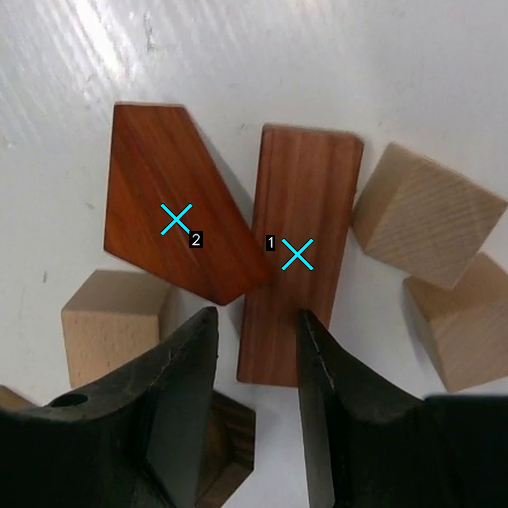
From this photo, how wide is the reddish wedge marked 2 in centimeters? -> 3.8
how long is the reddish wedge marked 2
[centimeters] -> 5.4
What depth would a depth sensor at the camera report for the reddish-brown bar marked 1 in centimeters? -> 14.0
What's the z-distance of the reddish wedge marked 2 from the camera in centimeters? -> 12.0
